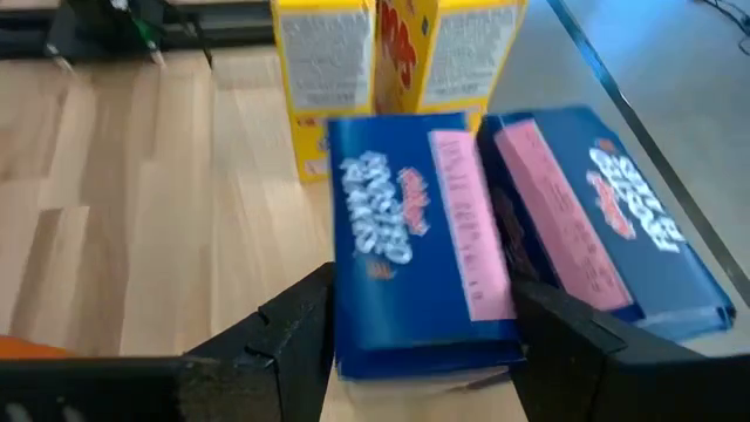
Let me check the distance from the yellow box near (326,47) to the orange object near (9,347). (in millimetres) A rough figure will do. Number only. 263
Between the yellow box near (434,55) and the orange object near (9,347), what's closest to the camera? yellow box
